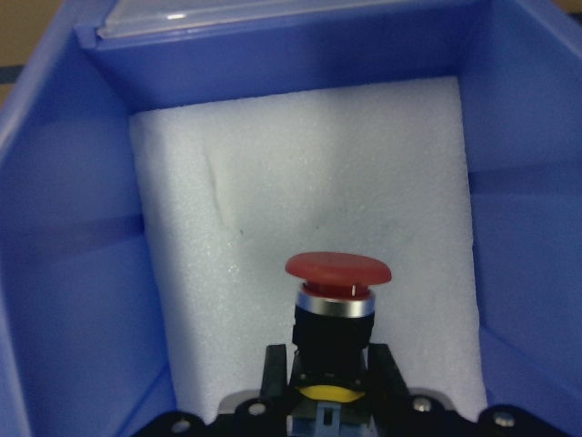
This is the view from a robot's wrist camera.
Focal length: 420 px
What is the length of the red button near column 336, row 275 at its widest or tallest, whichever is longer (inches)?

It's about 1.4 in long.

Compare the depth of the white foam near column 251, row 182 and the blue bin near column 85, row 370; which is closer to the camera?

That's the blue bin.

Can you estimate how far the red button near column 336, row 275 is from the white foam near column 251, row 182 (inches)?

It's about 4.0 in.

